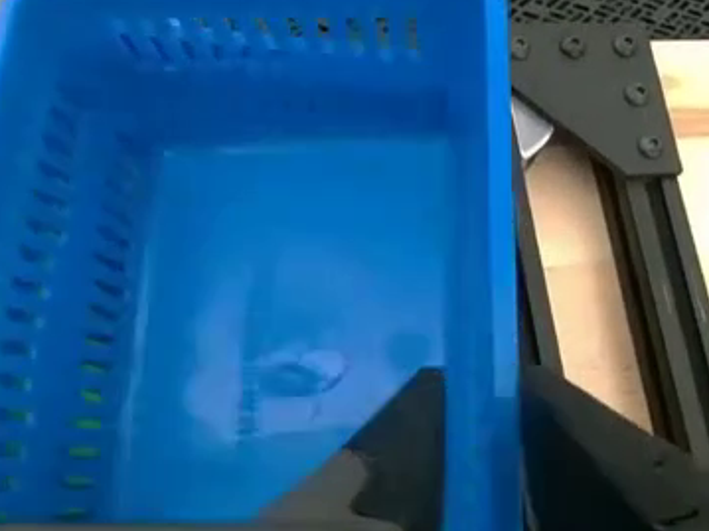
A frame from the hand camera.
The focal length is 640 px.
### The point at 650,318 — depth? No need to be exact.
about 0.20 m

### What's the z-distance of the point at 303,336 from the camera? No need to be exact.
about 0.18 m

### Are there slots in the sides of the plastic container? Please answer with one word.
Yes

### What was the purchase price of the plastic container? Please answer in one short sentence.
The purchase price cannot be determined from the photo.

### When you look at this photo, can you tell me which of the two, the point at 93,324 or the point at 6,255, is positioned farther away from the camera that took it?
the point at 93,324

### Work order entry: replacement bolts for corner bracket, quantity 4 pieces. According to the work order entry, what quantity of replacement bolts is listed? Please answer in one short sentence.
The work order entry lists 4 pieces.

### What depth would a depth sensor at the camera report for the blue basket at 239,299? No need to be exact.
about 0.19 m

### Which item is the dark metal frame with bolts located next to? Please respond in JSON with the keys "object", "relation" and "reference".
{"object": "dark metal frame with bolts", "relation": "next to", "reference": "blue plastic basket"}

